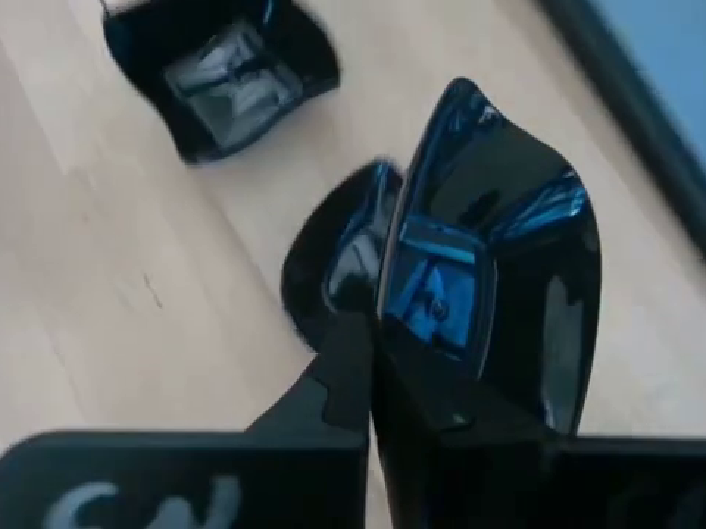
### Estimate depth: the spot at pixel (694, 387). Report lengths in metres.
The spot at pixel (694, 387) sits about 0.251 metres away.

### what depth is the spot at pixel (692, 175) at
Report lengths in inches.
I'd say 10.5 inches.

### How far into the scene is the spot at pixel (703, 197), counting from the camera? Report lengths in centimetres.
It's about 26.5 centimetres away.

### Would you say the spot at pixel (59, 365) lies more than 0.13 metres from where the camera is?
yes

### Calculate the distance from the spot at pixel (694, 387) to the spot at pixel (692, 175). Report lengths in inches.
Estimated: 4.3 inches.

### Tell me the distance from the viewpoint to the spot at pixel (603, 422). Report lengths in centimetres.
Depth: 24.5 centimetres.

